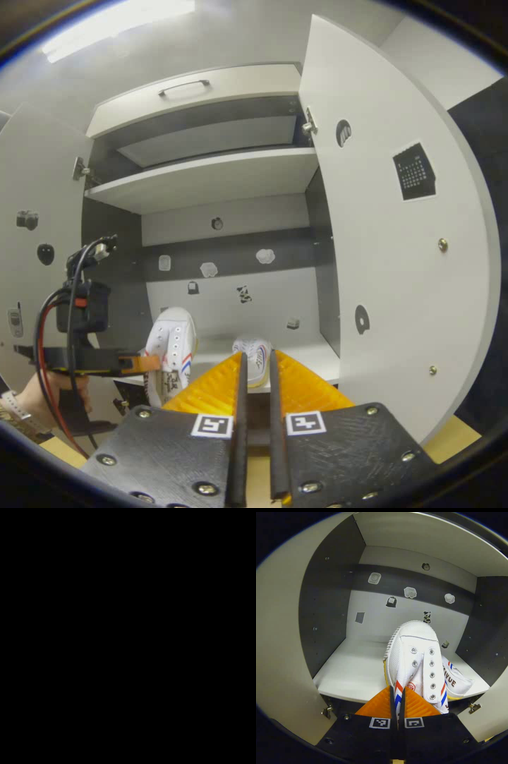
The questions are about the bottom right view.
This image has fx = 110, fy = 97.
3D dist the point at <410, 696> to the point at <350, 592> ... 315 mm
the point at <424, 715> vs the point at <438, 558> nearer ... The point at <424, 715>
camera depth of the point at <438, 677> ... 133 mm
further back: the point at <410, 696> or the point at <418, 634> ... The point at <418, 634>
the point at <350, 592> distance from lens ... 292 mm
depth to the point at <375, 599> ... 292 mm
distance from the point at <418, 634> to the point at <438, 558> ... 300 mm
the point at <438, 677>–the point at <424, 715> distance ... 81 mm
